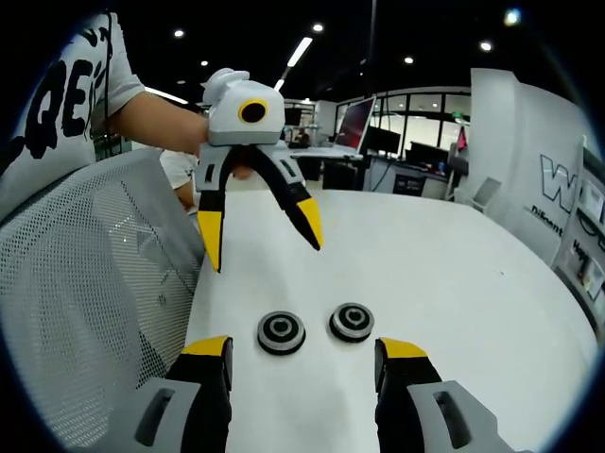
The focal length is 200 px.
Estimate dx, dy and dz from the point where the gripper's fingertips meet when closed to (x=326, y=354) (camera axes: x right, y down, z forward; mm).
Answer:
(17, 41, 37)

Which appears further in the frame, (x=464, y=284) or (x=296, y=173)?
(x=464, y=284)

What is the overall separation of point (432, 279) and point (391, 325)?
0.131 m

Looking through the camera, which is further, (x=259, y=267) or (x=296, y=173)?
(x=259, y=267)

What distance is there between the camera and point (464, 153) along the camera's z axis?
1.686m

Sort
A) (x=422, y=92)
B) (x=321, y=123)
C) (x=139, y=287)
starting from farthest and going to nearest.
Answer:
1. (x=321, y=123)
2. (x=422, y=92)
3. (x=139, y=287)

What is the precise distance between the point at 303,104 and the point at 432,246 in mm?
5034

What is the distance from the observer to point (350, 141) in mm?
709

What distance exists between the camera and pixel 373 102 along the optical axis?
0.543m

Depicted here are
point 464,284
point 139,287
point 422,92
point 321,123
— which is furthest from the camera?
point 321,123

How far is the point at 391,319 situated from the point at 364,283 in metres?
0.065

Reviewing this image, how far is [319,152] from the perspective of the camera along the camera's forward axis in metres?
0.681

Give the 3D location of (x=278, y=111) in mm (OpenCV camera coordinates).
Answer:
(-24, -124, 160)

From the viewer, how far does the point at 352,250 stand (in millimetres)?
321

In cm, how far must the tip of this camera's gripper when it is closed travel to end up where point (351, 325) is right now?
6.4

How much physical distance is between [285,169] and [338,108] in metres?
5.183

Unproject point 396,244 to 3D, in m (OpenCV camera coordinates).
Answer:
(0.175, 0.005, 0.350)

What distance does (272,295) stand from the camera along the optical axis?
221 mm

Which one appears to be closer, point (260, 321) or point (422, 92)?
point (260, 321)

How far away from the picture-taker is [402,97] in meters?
3.009

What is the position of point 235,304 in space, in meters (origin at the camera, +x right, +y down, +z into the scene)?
(-0.075, 0.069, 0.205)

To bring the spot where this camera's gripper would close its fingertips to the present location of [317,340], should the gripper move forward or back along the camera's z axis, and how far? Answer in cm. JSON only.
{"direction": "forward", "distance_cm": 5.0}

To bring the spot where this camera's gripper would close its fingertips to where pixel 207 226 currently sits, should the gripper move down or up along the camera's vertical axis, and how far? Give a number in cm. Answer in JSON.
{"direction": "up", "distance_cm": 7.5}

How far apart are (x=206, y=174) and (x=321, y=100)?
5178 millimetres

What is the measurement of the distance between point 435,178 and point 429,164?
39.0cm

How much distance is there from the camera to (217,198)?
15.8cm

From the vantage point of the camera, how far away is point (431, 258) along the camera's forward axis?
1.054ft
